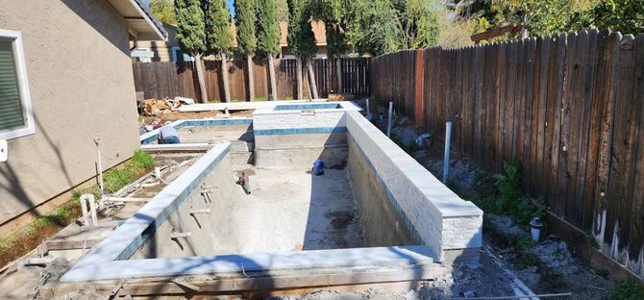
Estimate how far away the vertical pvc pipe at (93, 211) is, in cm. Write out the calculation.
Endpoints: (91, 194), (95, 225)
Physical size ≈ 38.2 cm
Size in pixels = √((95 - 91)² + (225 - 194)²) = 31 px
Focal length ≈ 450 px
Depth = focal length × physical size / size in pixels = 450 × 38.2 / 31 = 554.5 cm
